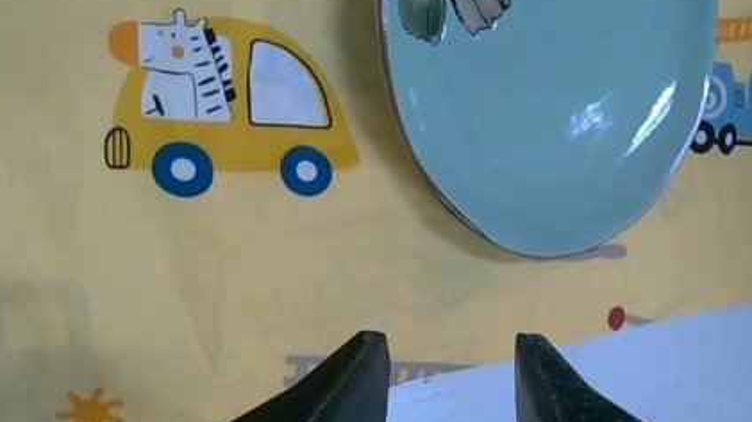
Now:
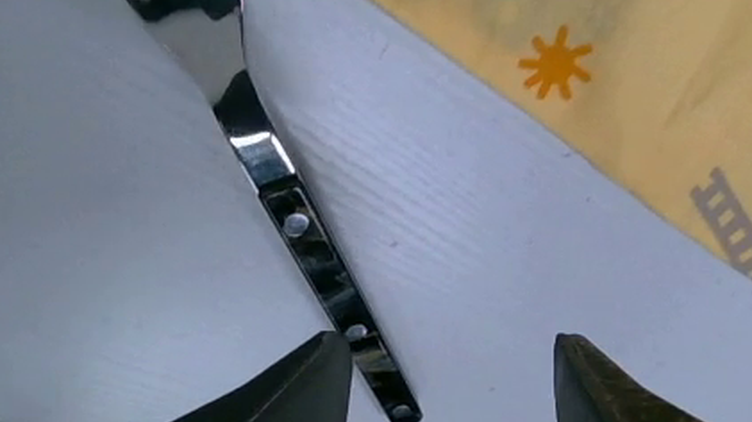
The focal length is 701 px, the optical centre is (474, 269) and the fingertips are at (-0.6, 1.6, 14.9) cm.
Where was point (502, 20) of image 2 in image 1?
out of view
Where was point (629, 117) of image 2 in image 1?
[180, 392]
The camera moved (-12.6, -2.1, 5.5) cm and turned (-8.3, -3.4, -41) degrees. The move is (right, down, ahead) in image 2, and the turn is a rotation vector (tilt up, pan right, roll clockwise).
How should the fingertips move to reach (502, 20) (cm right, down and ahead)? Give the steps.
In image 1: out of view, so can't triangulate
Depth by eye ~ 17.3 cm
Right of the camera = (x - centre x) * depth / focal length = (502 - 474) * 17.3 / 701 = 0.7 cm
Down from the camera = (y - centre y) * depth / focal length = (20 - 269) * 17.3 / 701 = -6.1 cm
From the fingertips = (right, down, depth) - fingertips = (0.7, -6.1, 17.3) - (-0.6, 1.6, 14.9) = (1.3, -7.7, 2.4) cm
Between the fingers? no
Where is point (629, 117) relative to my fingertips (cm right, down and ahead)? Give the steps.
In image 1: (180, 392)
Lens distortion: small
Corrected for the turn = (180, 392) rotated by (8.3, 3.4, 41) degrees = (249, 92)
Parallax in x = 249 - 629 = -380 px
Pixels from centre = 249 - 474 = -225 px
Depth = (focal length * move right - pixels from centre * move ahead) / parallax = (701 * (-12.6) - (-225) * 5.5) / (-380) = (-8832.6 - (-1237.5)) / (-380) = -7595.1 / (-380) = 20.0 cm
Right of the camera = (x - centre x) * depth / focal length = (629 - 474) * 20.0 / 701 = 4.4 cm
Down from the camera = (y - centre y) * depth / focal length = (117 - 269) * 20.0 / 701 = -4.3 cm
From the fingertips = (right, down, depth) - fingertips = (4.4, -4.3, 20.0) - (-0.6, 1.6, 14.9) = (5.0, -5.9, 5.1) cm
Between the fingers? no
